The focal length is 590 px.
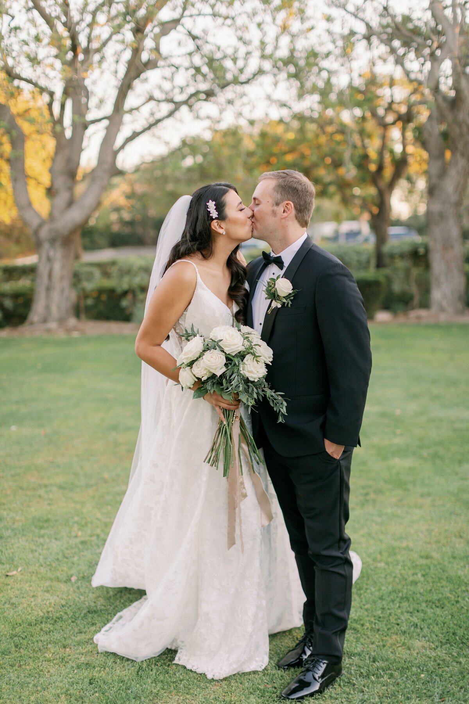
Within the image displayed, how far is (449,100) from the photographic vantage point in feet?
41.3

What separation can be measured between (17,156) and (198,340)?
1218cm

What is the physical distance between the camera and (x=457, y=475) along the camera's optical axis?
17.3 feet

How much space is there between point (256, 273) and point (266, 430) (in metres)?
0.81

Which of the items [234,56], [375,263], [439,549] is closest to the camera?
[439,549]

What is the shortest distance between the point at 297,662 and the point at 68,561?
1.75 meters

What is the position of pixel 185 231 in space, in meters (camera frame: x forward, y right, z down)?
(3.07, -0.26, -0.63)

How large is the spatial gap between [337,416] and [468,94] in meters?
11.3

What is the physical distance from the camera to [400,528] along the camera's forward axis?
4.35 metres

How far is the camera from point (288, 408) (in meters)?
2.75

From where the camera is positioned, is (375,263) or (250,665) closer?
(250,665)

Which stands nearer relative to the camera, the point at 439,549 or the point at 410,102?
the point at 439,549

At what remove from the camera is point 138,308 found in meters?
15.4

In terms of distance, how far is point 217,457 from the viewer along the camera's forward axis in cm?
285

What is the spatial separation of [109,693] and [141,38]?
36.1 ft

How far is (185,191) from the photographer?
2383 cm

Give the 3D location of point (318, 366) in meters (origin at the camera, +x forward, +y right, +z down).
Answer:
(2.72, 0.39, 0.07)

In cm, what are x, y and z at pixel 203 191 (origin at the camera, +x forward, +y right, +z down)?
(303, -16, -83)

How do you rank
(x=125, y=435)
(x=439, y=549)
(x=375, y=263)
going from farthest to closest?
(x=375, y=263) > (x=125, y=435) > (x=439, y=549)

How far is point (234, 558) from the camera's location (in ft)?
9.83

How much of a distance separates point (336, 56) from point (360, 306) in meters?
10.6

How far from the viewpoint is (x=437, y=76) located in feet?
34.4

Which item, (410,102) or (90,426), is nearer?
(90,426)
